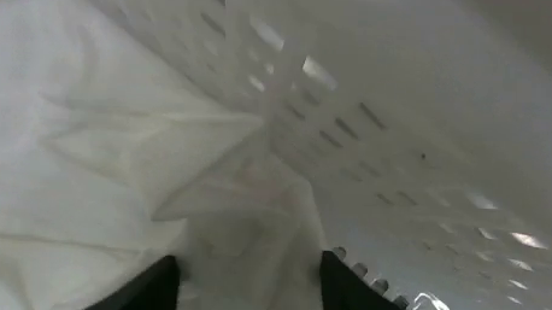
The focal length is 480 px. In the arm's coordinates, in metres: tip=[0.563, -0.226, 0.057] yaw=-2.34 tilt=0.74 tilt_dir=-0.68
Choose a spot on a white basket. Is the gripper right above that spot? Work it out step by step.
White basket: pixel (388, 53)
Going straight down, the gripper lands at: (248, 263)
Offset right in the picture ≈ 0.028 m
Offset up in the picture ≈ 0.050 m
Picture right, in the arm's axes = (cos(yaw), sin(yaw)) = (cos(-2.34), sin(-2.34)) = (-0.696, -0.718)
Picture up, in the arm's axes = (-sin(yaw), cos(yaw)) = (0.718, -0.696)
Move = offset right × picture right + offset up × picture up = 0.028 × (-0.696, -0.718) + 0.050 × (0.718, -0.696) = (0.016, -0.055) m
Goal = tip + move = (0.563, -0.226) + (0.016, -0.055) = (0.579, -0.281) m
Length of the move = √(0.016² + (-0.055)²) = 0.057 m
Lined up (within 0.02 m)? 0.057 ≥ 0.02, so no
